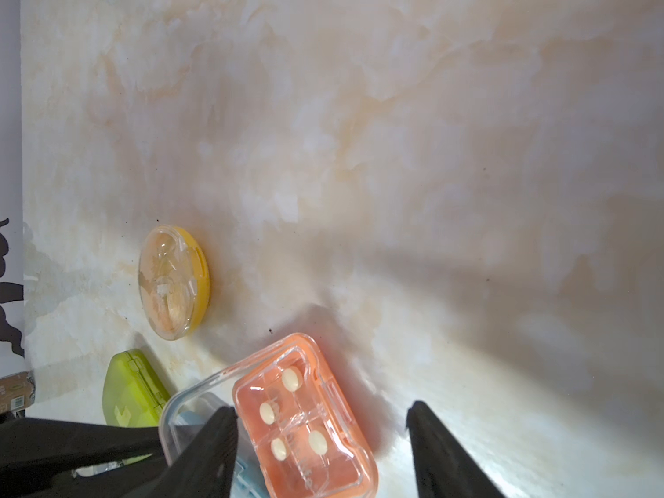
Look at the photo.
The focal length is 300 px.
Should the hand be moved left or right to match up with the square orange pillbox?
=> left
